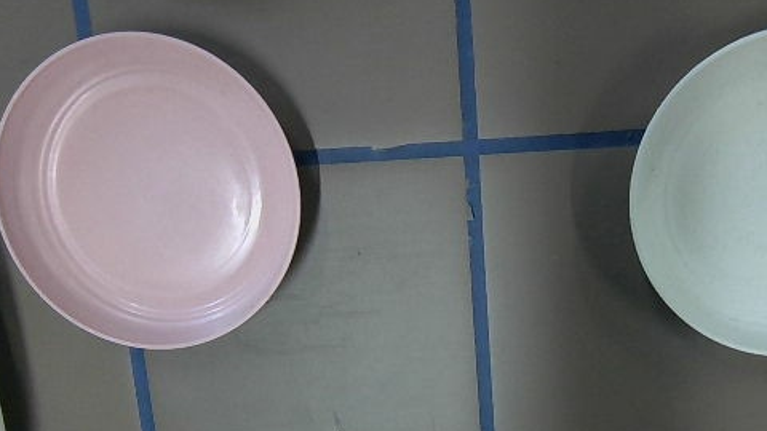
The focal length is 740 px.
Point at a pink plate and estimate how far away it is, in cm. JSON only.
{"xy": [144, 173], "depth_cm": 48.3}
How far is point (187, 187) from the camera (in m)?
0.48
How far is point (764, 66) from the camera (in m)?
0.44
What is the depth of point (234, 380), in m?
0.51
